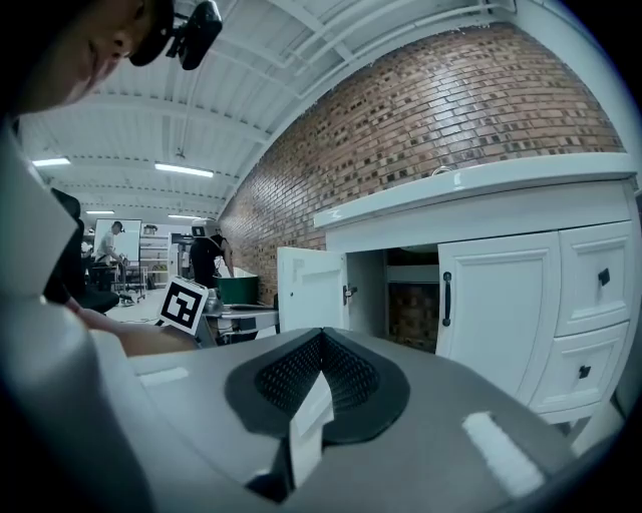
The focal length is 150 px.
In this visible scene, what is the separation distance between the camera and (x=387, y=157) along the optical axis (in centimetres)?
79.8

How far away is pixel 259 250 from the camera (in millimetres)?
2077

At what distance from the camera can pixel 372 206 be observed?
0.367 m

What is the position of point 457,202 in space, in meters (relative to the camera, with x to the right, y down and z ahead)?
(0.298, -0.115, 0.260)

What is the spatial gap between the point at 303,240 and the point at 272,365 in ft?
4.321

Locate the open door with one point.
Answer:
[311, 292]

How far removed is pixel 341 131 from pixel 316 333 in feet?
4.683

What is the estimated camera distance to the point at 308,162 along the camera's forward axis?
1321 millimetres

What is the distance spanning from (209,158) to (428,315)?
166.30 inches

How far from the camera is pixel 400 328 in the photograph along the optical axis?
75.2cm

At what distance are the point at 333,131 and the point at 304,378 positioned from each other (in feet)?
5.029

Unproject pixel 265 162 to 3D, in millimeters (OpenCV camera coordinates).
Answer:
(-890, -1423, 2050)

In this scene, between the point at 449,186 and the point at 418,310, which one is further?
the point at 418,310

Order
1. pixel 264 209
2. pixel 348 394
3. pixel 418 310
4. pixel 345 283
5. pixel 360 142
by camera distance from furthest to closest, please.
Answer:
pixel 264 209, pixel 360 142, pixel 418 310, pixel 345 283, pixel 348 394

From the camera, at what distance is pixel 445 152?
564mm

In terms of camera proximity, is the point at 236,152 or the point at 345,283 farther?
the point at 236,152

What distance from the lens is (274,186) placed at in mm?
1794

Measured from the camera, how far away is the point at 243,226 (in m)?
2.652
